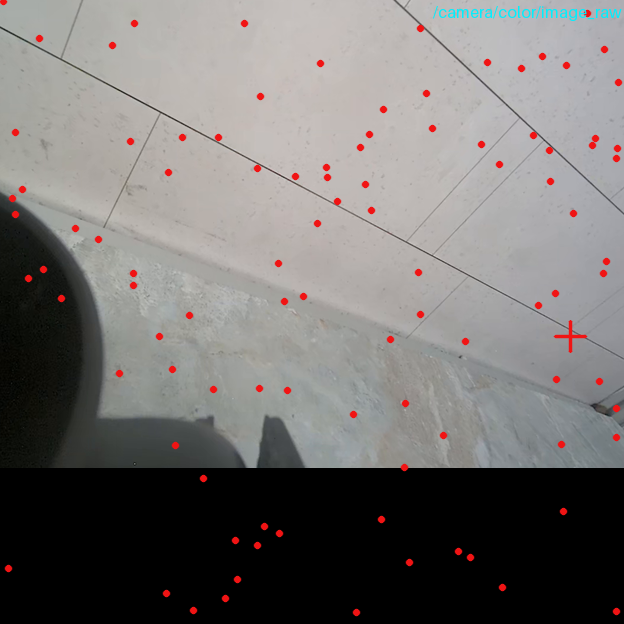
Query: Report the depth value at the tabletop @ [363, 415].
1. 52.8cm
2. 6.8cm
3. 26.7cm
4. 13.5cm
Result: 3
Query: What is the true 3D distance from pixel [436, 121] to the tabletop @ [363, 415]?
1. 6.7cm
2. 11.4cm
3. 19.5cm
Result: 3
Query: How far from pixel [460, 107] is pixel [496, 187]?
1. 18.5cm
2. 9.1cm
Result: 2
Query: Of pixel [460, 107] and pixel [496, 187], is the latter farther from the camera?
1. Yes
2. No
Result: 1
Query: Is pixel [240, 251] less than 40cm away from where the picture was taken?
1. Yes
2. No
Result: 1
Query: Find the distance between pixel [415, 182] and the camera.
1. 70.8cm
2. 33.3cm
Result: 2
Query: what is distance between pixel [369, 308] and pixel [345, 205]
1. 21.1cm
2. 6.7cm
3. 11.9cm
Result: 3
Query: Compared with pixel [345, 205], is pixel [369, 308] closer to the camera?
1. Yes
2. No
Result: 2
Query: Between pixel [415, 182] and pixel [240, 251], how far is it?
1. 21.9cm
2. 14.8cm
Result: 2
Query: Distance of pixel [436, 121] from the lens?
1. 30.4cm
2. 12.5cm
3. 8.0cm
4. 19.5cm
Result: 1
